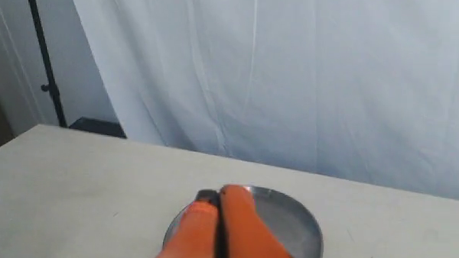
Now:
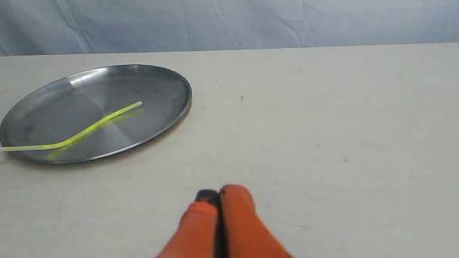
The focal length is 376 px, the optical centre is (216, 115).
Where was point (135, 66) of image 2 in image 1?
[269, 191]
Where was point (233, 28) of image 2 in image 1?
[365, 149]
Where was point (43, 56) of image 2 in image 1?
[190, 153]
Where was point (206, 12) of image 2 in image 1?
[339, 131]
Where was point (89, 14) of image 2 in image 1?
[231, 113]
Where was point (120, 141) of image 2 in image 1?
out of view
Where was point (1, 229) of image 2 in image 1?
out of view
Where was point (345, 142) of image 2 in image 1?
out of view
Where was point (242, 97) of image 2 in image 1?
[372, 257]
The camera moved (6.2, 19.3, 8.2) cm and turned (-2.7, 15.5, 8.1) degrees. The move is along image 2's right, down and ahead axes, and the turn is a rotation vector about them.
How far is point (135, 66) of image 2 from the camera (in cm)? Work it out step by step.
Same point in image 1: (269, 191)
Lens distortion: small
Corrected for the turn = (269, 191) rotated by (2.7, -15.5, -8.1) degrees = (176, 171)
Parallax in y = 171 - 66 = 105 px
Pixels from centre = 171 - 115 = 56 px
Depth = (focal length * move down - pixels from centre * move ahead) / parallax = (376 * 19.3 - 56 * 8.2) / 105 = (7256.8 - 459.2) / 105 = 6797.6 / 105 = 64.7 cm
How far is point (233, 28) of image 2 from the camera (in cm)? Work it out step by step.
Same point in image 1: (365, 149)
Lens distortion: small
Corrected for the turn = (365, 149) rotated by (2.7, -15.5, -8.1) degrees = (258, 117)
Parallax in y = 117 - 28 = 89 px
Pixels from centre = 117 - 115 = 2 px
Depth = (focal length * move down - pixels from centre * move ahead) / parallax = (376 * 19.3 - 2 * 8.2) / 89 = (7256.8 - 16.4) / 89 = 7240.4 / 89 = 81.4 cm
